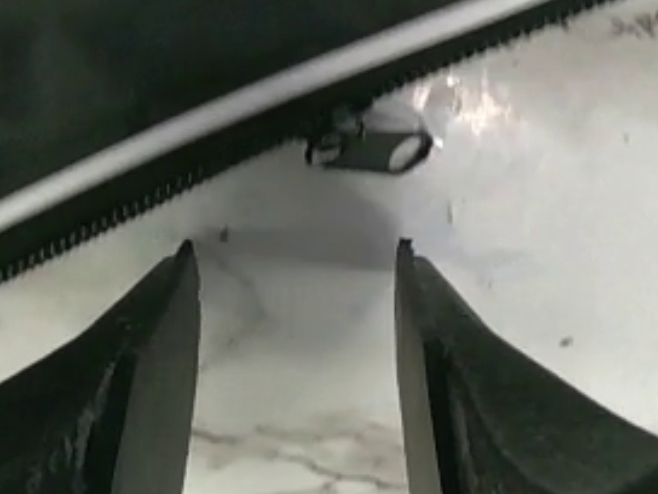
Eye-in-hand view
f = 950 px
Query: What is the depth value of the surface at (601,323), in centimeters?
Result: The surface at (601,323) is at a depth of 16.9 cm.
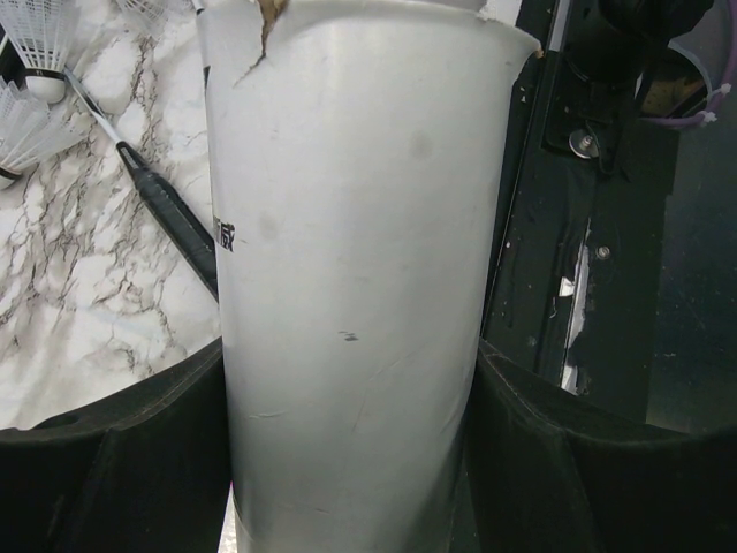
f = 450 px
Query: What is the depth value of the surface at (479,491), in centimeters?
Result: The surface at (479,491) is at a depth of 11.0 cm.
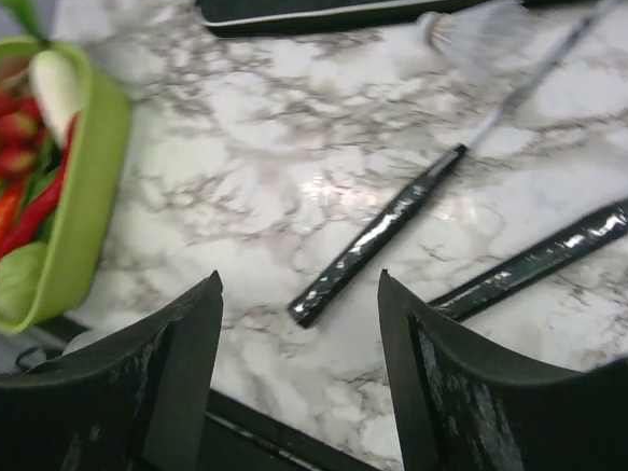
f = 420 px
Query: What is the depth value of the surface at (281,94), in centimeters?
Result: The surface at (281,94) is at a depth of 43.8 cm.
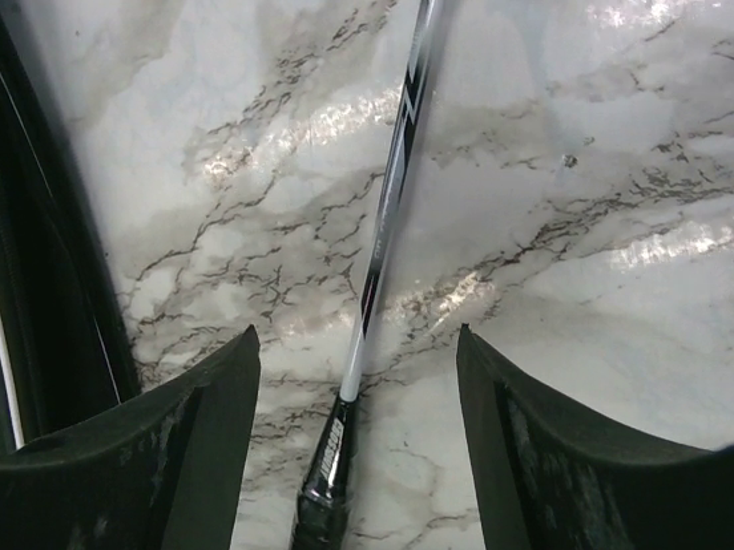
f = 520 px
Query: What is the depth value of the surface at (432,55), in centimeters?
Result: The surface at (432,55) is at a depth of 16.4 cm.
